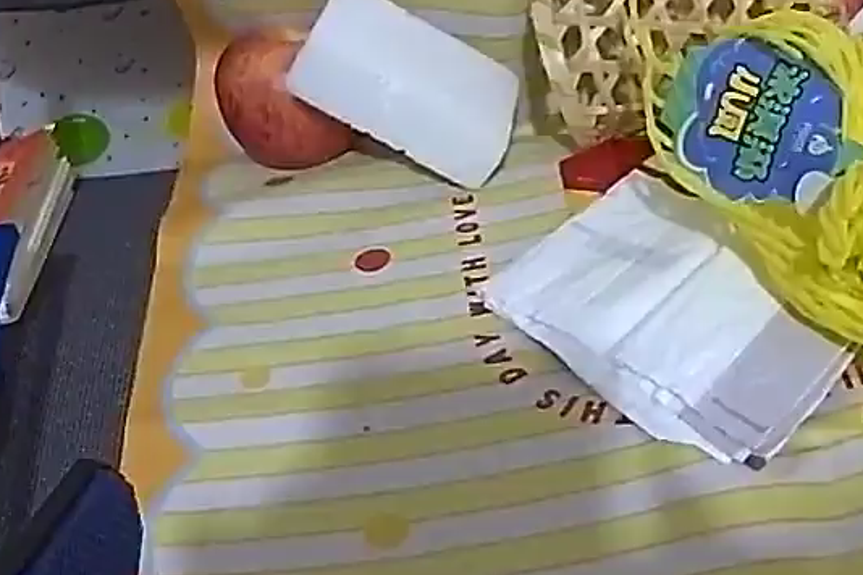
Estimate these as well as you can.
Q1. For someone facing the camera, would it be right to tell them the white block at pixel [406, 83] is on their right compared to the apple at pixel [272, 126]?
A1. no

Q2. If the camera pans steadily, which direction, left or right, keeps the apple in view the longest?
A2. left

